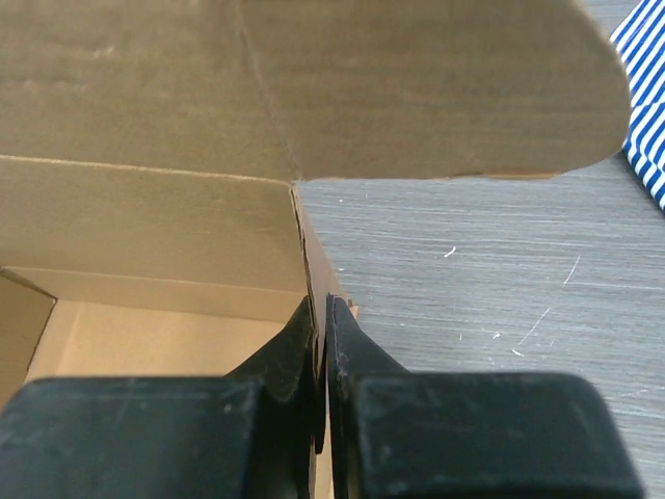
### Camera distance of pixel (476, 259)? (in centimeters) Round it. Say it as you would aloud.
Thirty-two centimetres.

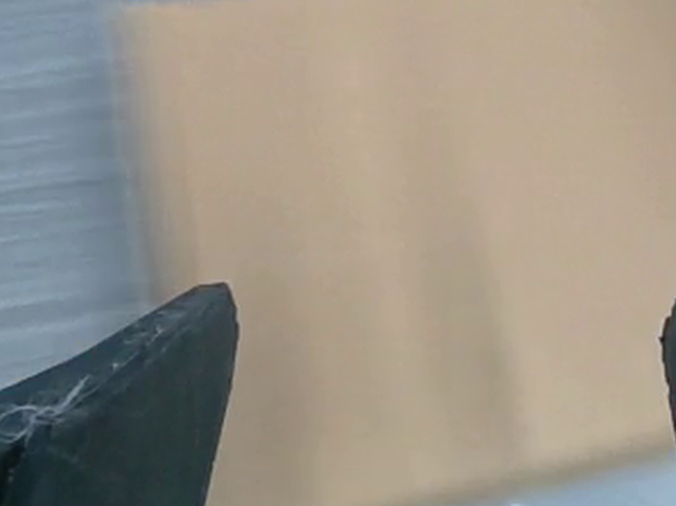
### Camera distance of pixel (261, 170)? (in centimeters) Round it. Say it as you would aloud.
Thirty centimetres.

